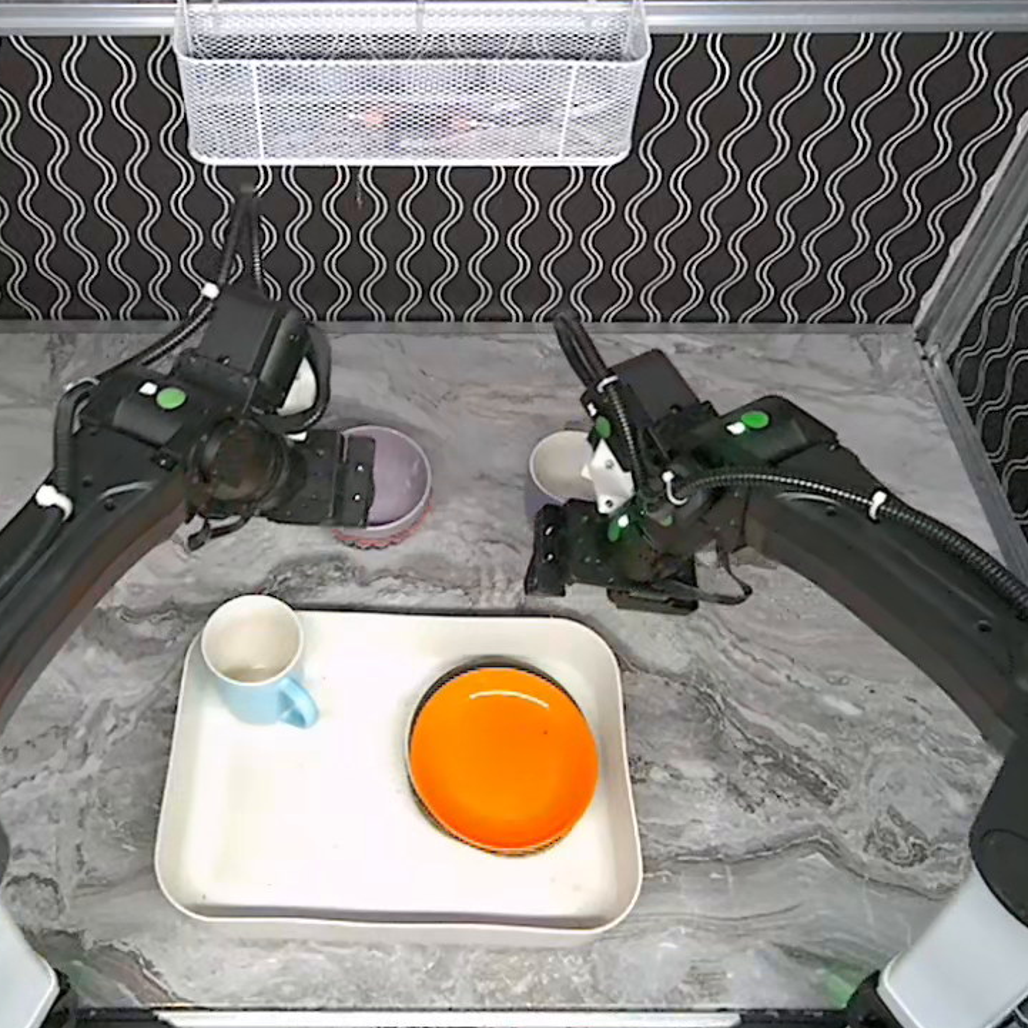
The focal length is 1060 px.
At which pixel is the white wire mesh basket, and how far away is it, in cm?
(409, 74), 61.7 cm
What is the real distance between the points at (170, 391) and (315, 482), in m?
0.175
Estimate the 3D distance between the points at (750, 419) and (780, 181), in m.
0.591
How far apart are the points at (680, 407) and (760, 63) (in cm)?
50.6
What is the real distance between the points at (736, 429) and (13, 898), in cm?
65.5
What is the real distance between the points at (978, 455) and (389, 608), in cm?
69.0
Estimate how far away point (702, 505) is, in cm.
61.0
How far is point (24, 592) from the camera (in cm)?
49.3
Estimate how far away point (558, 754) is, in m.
0.873
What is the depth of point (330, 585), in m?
1.016
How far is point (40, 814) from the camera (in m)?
0.882
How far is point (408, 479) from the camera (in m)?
1.014
